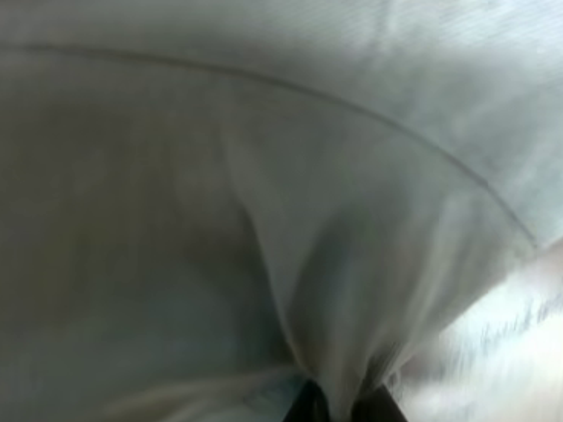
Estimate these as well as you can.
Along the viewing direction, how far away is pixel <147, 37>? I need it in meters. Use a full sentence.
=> Pixel <147, 37> is at a depth of 0.076 m.
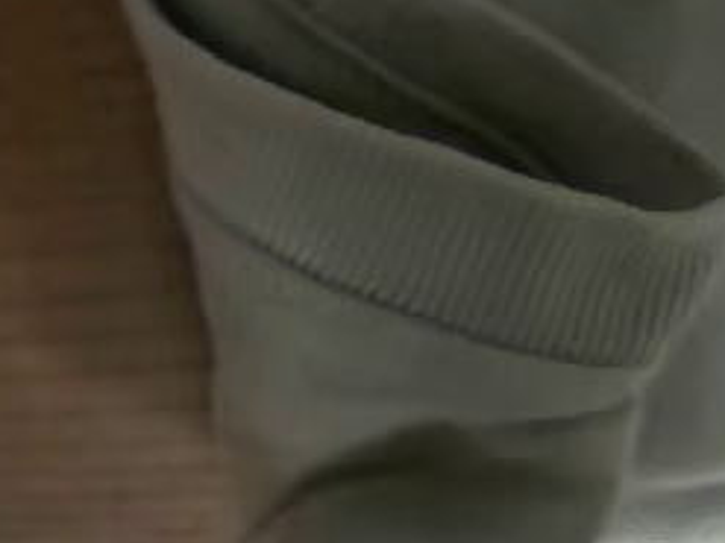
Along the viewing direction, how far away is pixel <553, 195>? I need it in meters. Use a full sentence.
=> Pixel <553, 195> is at a depth of 0.091 m.
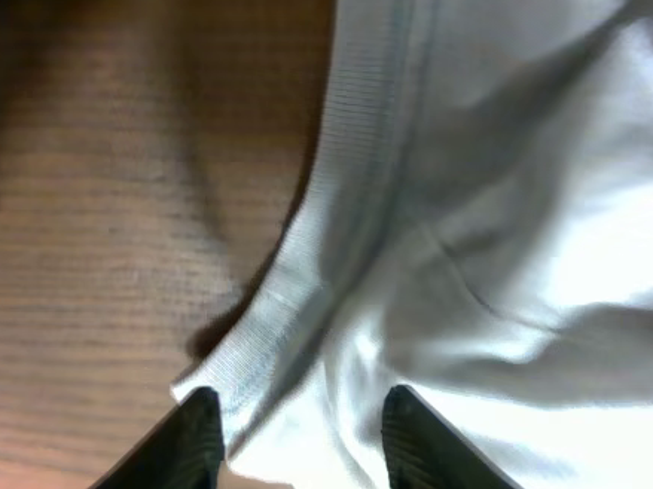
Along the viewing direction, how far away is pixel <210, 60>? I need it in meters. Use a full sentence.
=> Pixel <210, 60> is at a depth of 0.093 m.
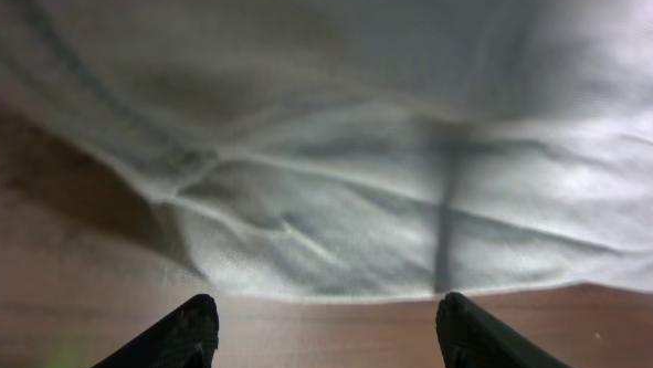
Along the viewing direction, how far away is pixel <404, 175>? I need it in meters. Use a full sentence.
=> Pixel <404, 175> is at a depth of 0.093 m.
